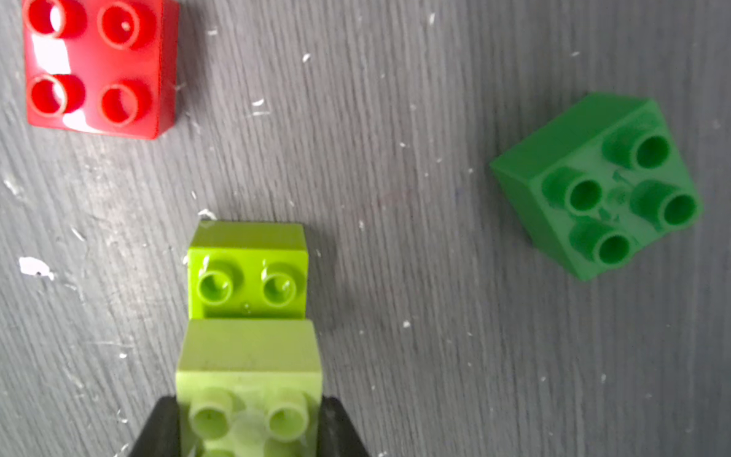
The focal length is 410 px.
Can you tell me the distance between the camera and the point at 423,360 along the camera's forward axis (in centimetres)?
14.7

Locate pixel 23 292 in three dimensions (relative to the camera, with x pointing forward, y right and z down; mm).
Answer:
(112, -108, 20)

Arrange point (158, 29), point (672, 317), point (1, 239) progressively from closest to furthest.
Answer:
1. point (158, 29)
2. point (1, 239)
3. point (672, 317)

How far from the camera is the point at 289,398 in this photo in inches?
3.46

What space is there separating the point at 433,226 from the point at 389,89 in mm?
40

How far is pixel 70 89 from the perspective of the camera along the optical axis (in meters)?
0.077

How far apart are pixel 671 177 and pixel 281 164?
3.69 inches

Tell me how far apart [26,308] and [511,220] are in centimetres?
15.2

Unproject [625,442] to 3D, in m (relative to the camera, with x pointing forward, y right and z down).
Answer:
(0.173, 0.084, 0.066)

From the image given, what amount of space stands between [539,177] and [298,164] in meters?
0.060

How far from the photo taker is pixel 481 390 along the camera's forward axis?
156mm

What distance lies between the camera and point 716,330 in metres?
0.162

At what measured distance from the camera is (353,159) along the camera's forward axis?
119 mm

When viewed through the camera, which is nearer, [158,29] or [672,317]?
[158,29]

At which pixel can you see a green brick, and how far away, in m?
(599, 188), 0.111 m

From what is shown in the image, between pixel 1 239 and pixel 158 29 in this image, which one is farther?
pixel 1 239

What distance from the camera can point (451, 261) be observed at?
0.446 ft

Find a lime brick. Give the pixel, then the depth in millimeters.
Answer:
(251,438), 90 millimeters

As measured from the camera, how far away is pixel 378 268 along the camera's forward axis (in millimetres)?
132
